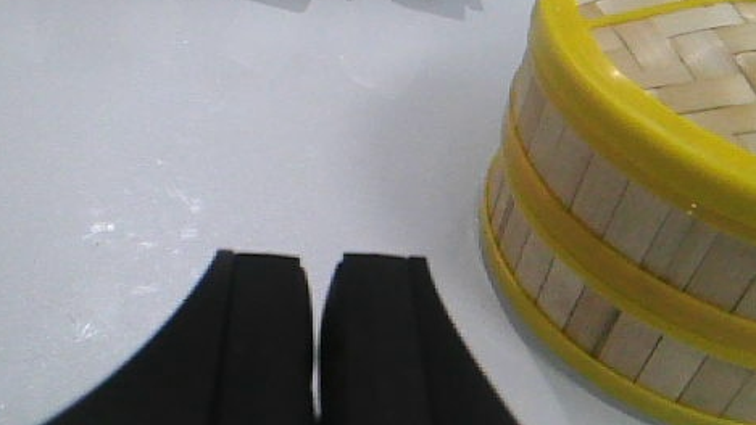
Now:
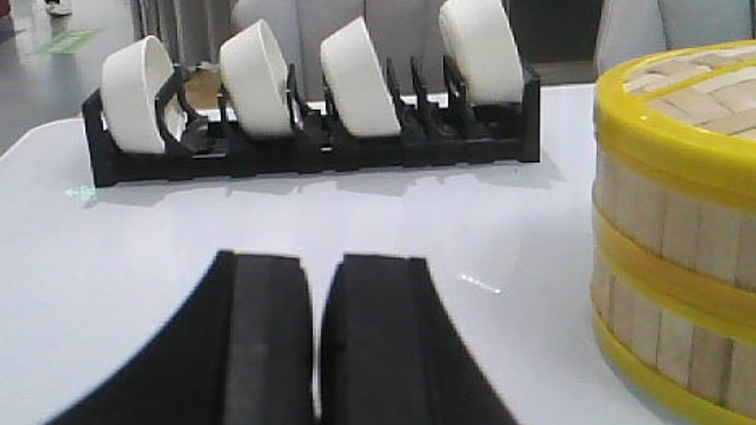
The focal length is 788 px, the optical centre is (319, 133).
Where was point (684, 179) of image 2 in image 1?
[617, 152]
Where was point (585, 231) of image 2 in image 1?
[493, 85]
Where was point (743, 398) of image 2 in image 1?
[616, 357]
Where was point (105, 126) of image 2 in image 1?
out of view
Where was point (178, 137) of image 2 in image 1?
out of view
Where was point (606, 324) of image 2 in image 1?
[495, 235]
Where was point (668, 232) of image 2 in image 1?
[583, 192]
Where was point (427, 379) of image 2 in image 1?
on the gripper
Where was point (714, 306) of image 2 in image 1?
[612, 276]
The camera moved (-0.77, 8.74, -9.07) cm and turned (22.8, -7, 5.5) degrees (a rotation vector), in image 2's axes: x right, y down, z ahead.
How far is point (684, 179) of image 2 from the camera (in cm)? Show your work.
Match in image 1: (617, 152)
Lens distortion: small
Corrected for the turn = (617, 152) rotated by (-22.8, 7, -5.5) degrees = (785, 458)
Disparity in y = 458 - 179 = 279 px
Pixels from centre = 458 - 133 = 325 px
Depth = (focal length * move down - pixels from centre * move ahead) / disparity = (788 * 8.74 - 325 * (-9.07)) / 279 = (6887.12 - (-2947.75)) / 279 = 9834.87 / 279 = 35.3 cm
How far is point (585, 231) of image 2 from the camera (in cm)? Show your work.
Match in image 1: (493, 85)
Lens distortion: small
Corrected for the turn = (493, 85) rotated by (-22.8, 7, -5.5) degrees = (621, 390)
Disparity in y = 390 - 231 = 159 px
Pixels from centre = 390 - 133 = 257 px
Depth = (focal length * move down - pixels from centre * move ahead) / disparity = (788 * 8.74 - 257 * (-9.07)) / 159 = (6887.12 - (-2330.99)) / 159 = 9218.11 / 159 = 58.0 cm
